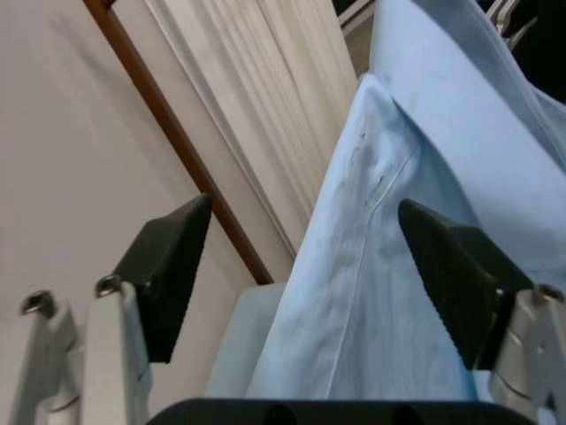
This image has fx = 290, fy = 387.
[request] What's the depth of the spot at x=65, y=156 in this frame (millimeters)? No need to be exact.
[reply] around 570mm
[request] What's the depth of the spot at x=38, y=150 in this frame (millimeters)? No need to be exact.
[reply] around 529mm
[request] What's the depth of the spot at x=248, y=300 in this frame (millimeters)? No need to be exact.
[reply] around 858mm
